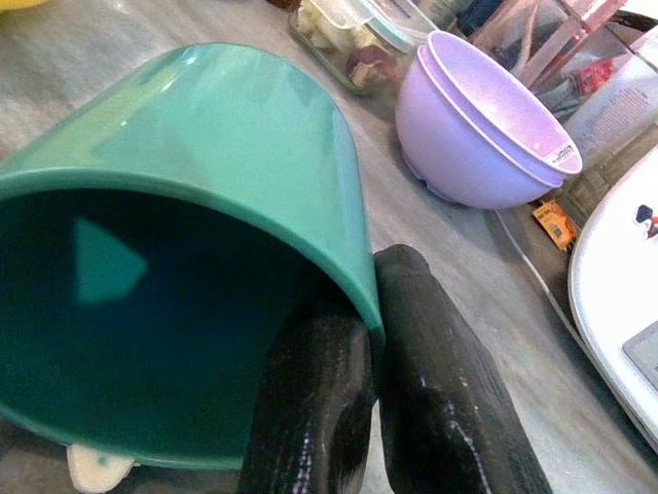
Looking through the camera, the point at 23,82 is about 154 millimetres away.
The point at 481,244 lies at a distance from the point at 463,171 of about 66 millimetres.
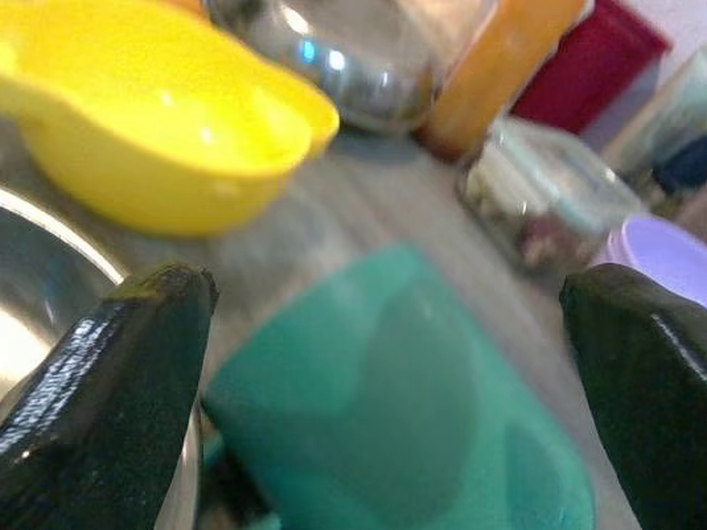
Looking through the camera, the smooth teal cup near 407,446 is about 127 millimetres away.
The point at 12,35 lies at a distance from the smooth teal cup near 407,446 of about 180 millimetres.
